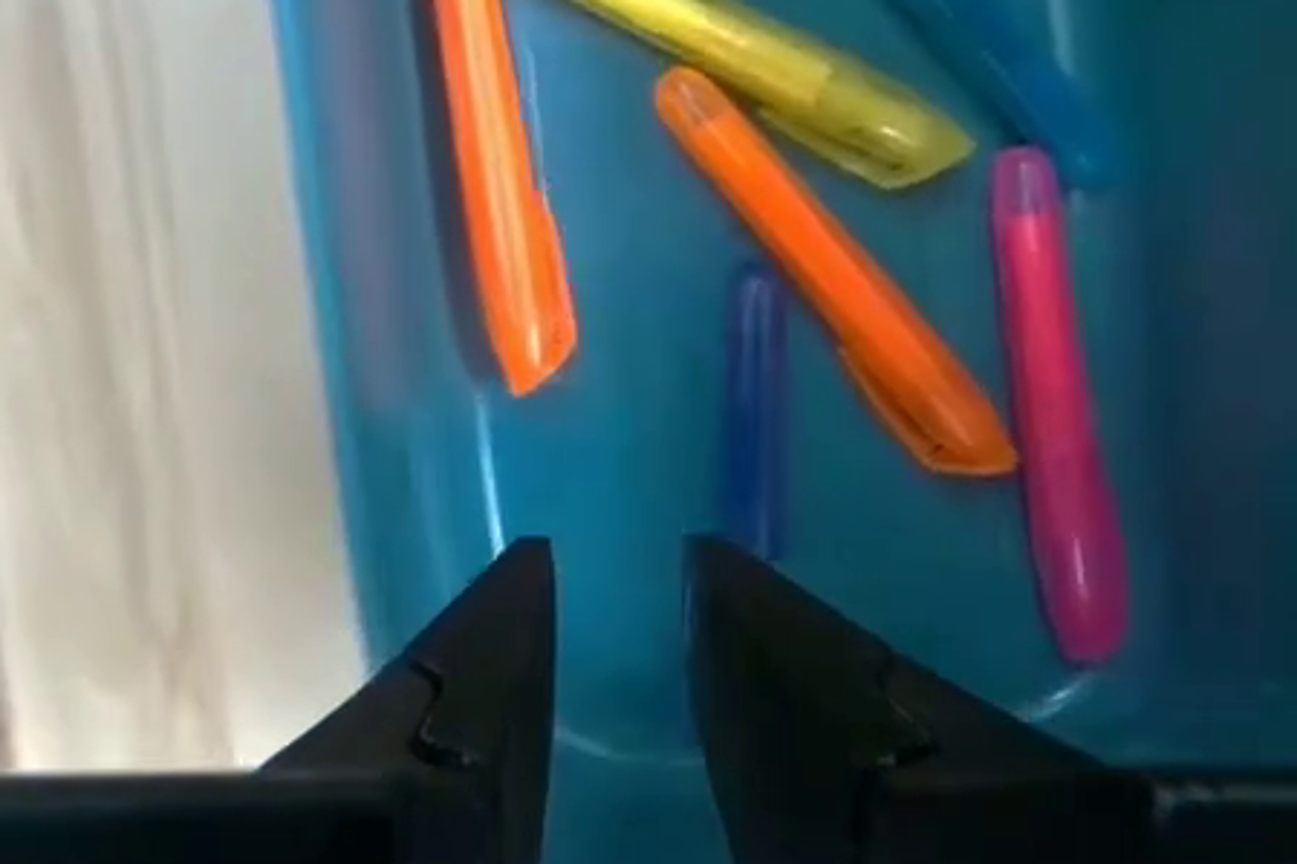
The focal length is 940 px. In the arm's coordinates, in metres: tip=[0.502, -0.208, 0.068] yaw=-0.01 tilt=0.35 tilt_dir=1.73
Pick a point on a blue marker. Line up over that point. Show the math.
Blue marker: at (954, 21)
Going straight down, the gripper lands at: (616, 508)
Offset right in the image ≈ 0.057 m
Offset up in the image ≈ 0.085 m
Image right, in the arm's axes = (cos(yaw), sin(yaw)) = (cos(-0.01), sin(-0.01)) = (1.000, -0.010)
Image up, in the arm's axes = (-sin(yaw), cos(yaw)) = (0.010, 1.000)
Move = offset right · image right + offset up · image up = 0.057 · (1.000, -0.010) + 0.085 · (0.010, 1.000) = (0.058, 0.084) m
Target = tip + move = (0.502, -0.208) + (0.058, 0.084) = (0.560, -0.124) m
Length of the move = √(0.058² + 0.084²) = 0.102 m
Lined up before the move (within 0.02 m)? 0.102 ≥ 0.02, so no
